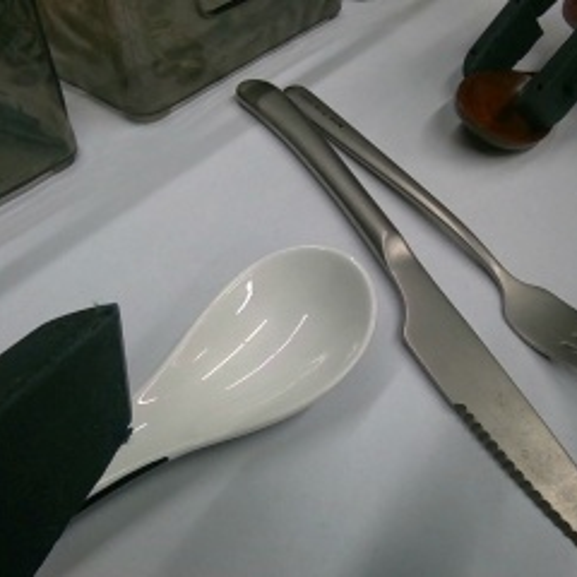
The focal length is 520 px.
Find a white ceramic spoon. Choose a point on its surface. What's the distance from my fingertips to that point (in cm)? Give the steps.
Where the fingertips would meet: at (378, 322), depth ≈ 11.4 cm
White ceramic spoon: at (272, 344), depth ≈ 13.9 cm
Forward = object depth − fingertip depth = 13.9 − 11.4 = 2.5 cm
Right of the fingertips ≈ -2.6 cm
Down from the fingertips ≈ 0.8 cm
Straight-line distance = √(forward² + right² + down²) = √(2.5² + (-2.6)² + 0.8²) = 3.7 cm
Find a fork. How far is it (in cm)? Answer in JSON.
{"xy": [566, 335], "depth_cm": 16.0}
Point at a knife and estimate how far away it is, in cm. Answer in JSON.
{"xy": [482, 390], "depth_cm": 14.5}
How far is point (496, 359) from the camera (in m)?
0.15
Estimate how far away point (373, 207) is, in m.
0.18
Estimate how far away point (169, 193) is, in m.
0.18
